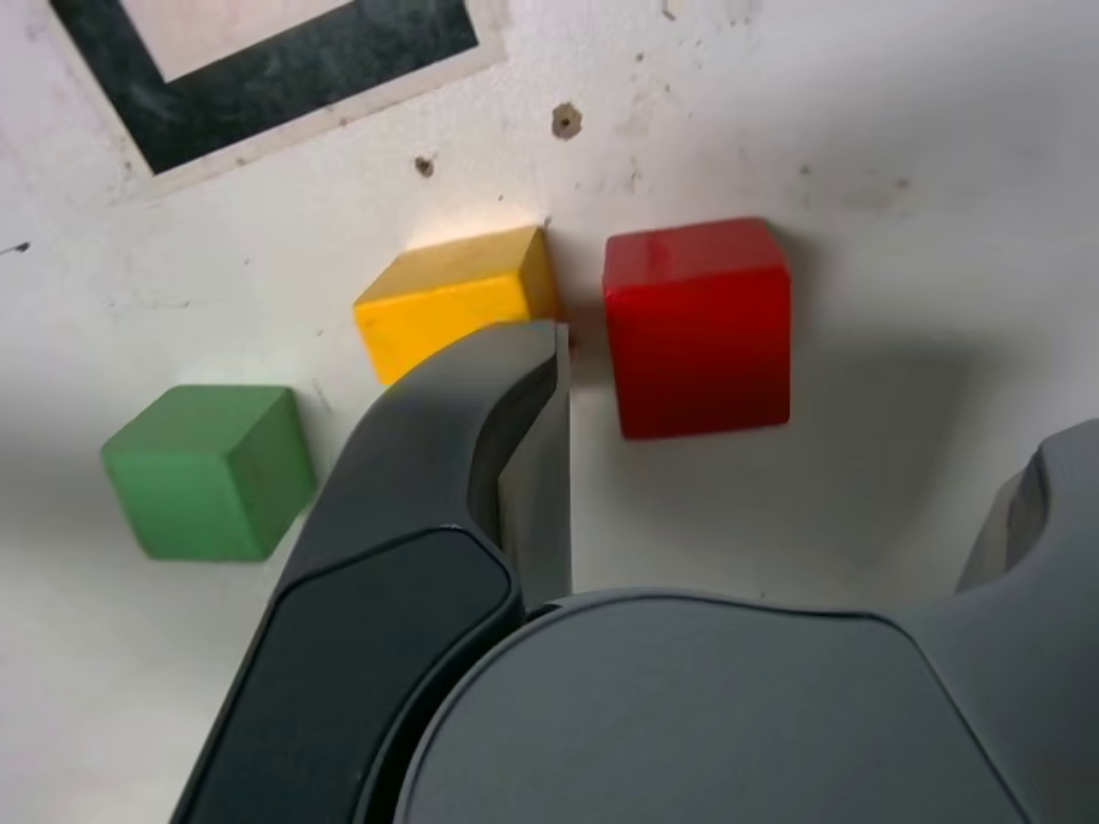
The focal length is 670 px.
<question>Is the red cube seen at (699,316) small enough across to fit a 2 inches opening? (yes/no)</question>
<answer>yes</answer>
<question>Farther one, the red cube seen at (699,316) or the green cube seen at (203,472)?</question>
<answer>Checking the red cube seen at (699,316) against the green cube seen at (203,472), the farther from the camera turns out to be the green cube.</answer>
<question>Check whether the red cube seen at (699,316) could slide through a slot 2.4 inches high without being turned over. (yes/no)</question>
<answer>yes</answer>
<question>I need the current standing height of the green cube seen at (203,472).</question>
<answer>As it sits, the green cube seen at (203,472) is 1.7 inches tall.</answer>
